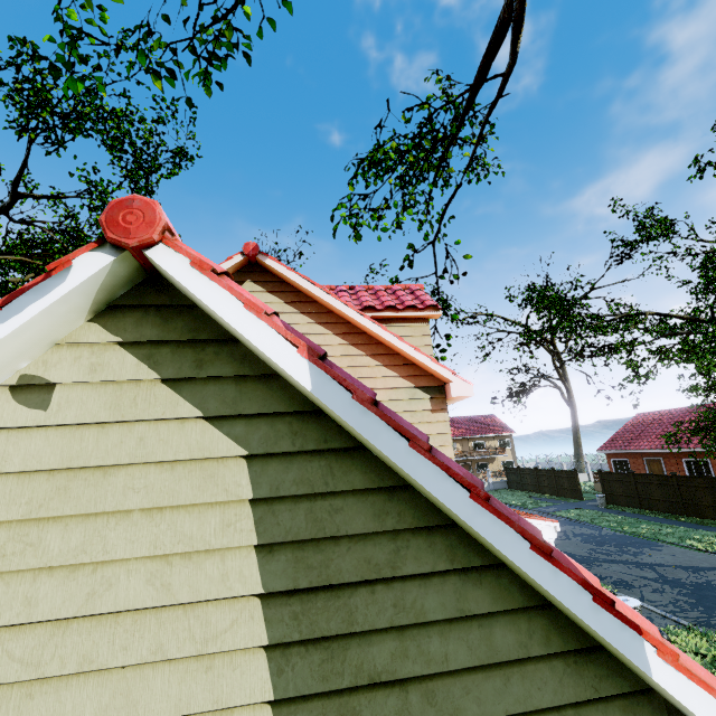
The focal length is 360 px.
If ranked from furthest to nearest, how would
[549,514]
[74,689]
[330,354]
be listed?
[549,514] → [330,354] → [74,689]

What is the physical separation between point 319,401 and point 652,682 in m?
2.40

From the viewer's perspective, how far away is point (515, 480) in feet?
131

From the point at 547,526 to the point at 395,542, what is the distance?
21.9ft

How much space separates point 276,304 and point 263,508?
608cm

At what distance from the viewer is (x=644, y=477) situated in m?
24.4

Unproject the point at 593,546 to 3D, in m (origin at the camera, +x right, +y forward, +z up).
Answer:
(11.78, 17.91, -9.43)

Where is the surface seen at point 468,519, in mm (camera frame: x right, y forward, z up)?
(603, 1958, -884)

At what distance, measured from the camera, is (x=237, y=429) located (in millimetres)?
2217

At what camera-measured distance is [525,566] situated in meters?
1.93

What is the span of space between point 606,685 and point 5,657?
326 cm

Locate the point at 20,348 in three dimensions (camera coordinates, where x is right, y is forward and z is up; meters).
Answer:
(-1.92, 2.04, 0.05)

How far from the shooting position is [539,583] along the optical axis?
1918 millimetres

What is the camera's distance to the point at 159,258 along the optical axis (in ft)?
6.98

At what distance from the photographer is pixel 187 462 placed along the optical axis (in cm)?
213

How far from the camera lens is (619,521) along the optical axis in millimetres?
22203

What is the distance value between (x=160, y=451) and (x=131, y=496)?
28 centimetres

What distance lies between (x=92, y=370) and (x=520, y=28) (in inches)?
435

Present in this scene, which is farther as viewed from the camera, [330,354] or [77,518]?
[330,354]

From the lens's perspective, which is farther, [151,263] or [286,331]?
[151,263]

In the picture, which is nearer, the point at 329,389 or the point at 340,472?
the point at 329,389

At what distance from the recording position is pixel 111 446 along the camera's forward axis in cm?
210

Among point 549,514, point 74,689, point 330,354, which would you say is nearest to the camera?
point 74,689
